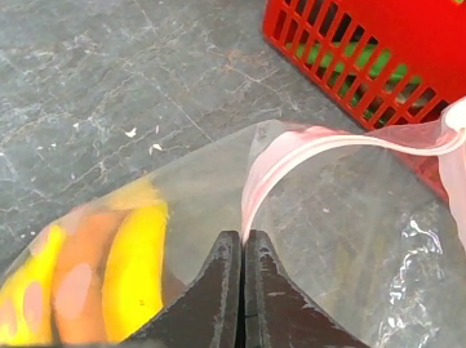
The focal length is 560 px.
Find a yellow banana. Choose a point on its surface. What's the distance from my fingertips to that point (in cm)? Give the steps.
Where the fingertips would meet: at (244, 245), depth ~ 14.9 cm
Yellow banana: at (134, 263), depth ~ 21.2 cm
Ahead = object depth - fingertip depth = 21.2 - 14.9 = 6.3 cm
Right of the fingertips ~ -4.2 cm
Down from the fingertips ~ 1.5 cm
Total distance = sqrt(ahead**2 + right**2 + down**2) = sqrt(6.3**2 + (-4.2)**2 + 1.5**2) = 7.7 cm
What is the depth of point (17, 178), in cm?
43.6
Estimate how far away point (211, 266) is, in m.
0.119
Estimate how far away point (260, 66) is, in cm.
55.3
